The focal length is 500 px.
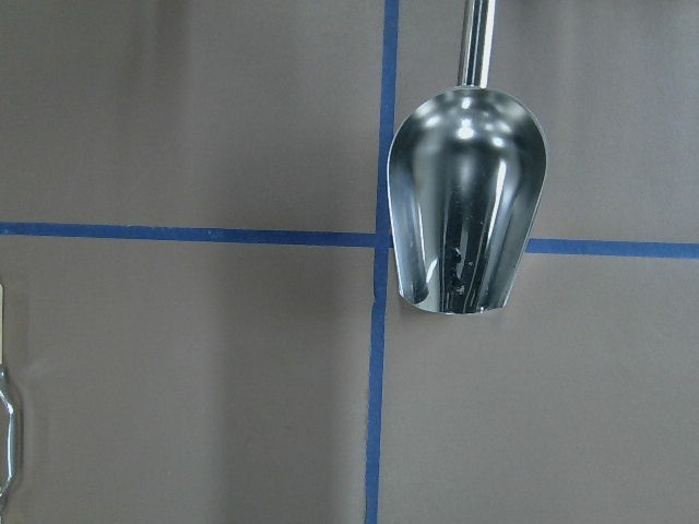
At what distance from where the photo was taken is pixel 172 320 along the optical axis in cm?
37.5

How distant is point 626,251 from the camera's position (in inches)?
13.43

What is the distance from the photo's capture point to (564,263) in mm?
346

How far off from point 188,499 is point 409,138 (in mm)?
305

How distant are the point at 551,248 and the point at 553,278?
2.1cm

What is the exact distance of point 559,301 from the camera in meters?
0.347

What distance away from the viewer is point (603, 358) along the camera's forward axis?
344 mm

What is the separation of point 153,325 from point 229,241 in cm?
8.6

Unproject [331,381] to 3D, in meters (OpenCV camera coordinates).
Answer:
(-0.014, 0.087, 0.364)

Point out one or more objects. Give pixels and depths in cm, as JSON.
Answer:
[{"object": "metal scoop", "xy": [466, 195], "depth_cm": 31.8}]

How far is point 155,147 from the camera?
1.226 ft

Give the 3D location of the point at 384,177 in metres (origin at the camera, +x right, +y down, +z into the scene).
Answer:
(0.024, -0.059, 0.358)

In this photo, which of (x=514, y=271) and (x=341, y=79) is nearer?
(x=514, y=271)

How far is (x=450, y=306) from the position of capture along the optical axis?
1.110 feet

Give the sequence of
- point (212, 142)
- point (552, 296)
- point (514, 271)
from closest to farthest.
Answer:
point (514, 271) < point (552, 296) < point (212, 142)

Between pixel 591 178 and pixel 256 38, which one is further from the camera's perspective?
pixel 256 38

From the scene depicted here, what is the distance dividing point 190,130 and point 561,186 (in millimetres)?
267

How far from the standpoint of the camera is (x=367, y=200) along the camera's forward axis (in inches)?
14.15
